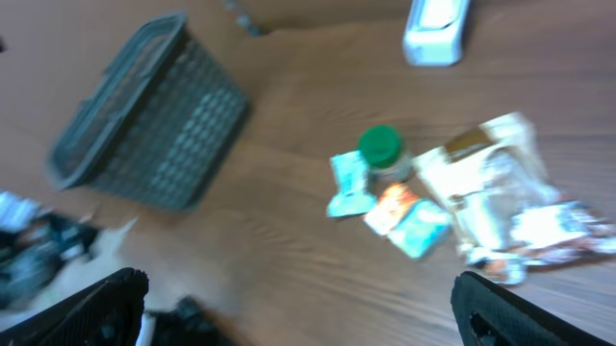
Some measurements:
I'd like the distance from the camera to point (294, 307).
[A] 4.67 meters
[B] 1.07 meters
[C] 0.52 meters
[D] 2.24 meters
C
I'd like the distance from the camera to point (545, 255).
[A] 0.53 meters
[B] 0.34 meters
B
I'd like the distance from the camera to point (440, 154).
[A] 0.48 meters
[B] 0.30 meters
A
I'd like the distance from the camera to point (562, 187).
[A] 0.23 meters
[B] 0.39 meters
B
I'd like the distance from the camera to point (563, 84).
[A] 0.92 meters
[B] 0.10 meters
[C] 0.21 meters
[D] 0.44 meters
D
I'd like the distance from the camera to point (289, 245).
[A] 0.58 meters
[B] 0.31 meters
A
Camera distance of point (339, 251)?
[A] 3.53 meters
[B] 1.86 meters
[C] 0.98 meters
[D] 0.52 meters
D
